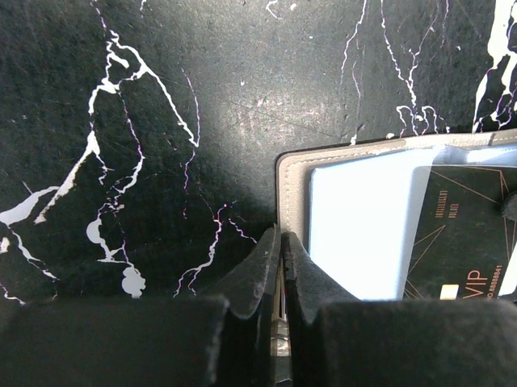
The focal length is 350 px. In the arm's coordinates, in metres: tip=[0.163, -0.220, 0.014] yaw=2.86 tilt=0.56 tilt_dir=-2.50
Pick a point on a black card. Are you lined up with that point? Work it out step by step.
Black card: pixel (464, 241)
Where the gripper would land: (278, 235)
Offset right in the image ≈ 0.090 m
Offset up in the image ≈ -0.012 m
Image right, in the arm's axes = (cos(yaw), sin(yaw)) = (cos(2.86), sin(2.86)) = (-0.961, 0.278)
Image up, in the arm's axes = (-sin(yaw), cos(yaw)) = (-0.278, -0.961)
Move = offset right · image right + offset up · image up = 0.090 · (-0.961, 0.278) + (-0.012) · (-0.278, -0.961) = (-0.083, 0.037) m
Target = tip + move = (0.163, -0.220) + (-0.083, 0.037) = (0.080, -0.183) m
Distance to move = √((-0.083)² + 0.037²) = 0.091 m
Lined up (within 0.02 m)? 0.091 ≥ 0.02, so no
